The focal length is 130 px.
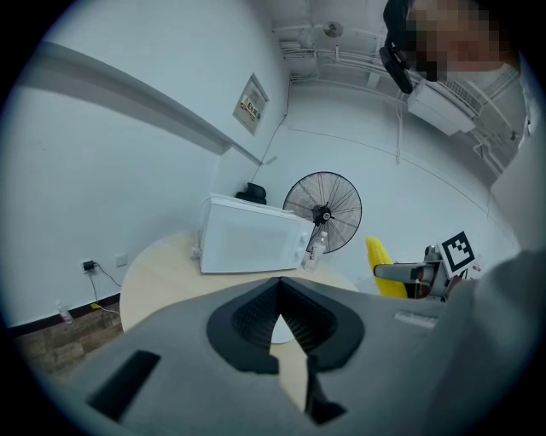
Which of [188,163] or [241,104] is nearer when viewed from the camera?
[188,163]

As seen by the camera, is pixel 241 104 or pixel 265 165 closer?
pixel 241 104

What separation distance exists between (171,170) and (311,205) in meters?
1.220

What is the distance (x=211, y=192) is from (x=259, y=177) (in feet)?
2.646

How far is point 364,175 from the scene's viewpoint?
57.12 inches

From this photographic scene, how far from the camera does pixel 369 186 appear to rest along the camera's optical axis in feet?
4.711

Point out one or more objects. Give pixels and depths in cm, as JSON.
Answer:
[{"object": "white microwave", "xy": [252, 238], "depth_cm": 44.7}, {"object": "plate", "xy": [277, 335], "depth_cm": 25.0}]

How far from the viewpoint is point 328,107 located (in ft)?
5.040

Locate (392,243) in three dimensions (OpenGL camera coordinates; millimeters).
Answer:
(1557, -384, -1362)

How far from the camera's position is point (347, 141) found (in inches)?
58.89

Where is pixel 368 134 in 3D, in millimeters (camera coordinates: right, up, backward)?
(1291, 1132, -1400)

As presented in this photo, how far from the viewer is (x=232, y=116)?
97.0 centimetres

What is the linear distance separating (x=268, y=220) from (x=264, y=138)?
1535 millimetres

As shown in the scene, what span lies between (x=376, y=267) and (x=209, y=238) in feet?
1.425

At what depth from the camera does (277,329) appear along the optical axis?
26.8 centimetres

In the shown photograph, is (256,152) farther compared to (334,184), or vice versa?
(256,152)

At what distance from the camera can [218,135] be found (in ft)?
3.391

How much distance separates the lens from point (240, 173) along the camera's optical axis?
1460 mm
